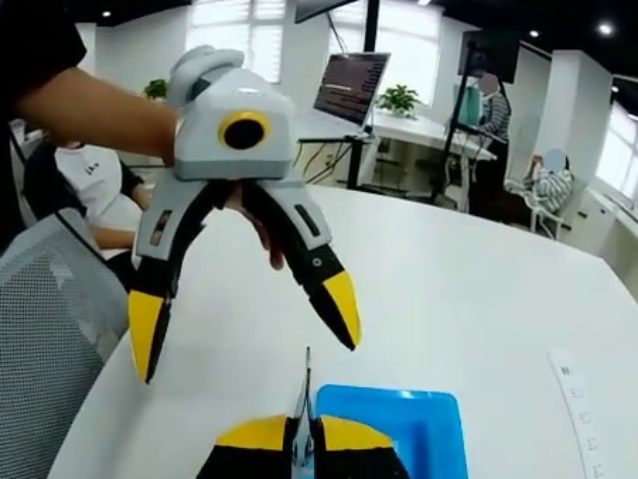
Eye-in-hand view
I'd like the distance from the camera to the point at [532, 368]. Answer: The depth is 301 mm.
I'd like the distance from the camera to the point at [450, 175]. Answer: The depth is 2228 mm.
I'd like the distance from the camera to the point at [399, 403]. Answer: The depth is 217 mm.
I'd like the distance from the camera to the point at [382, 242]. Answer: The depth is 527 mm.
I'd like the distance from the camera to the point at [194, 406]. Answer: The depth is 228 mm.
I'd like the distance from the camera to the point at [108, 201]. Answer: The depth is 748 mm.
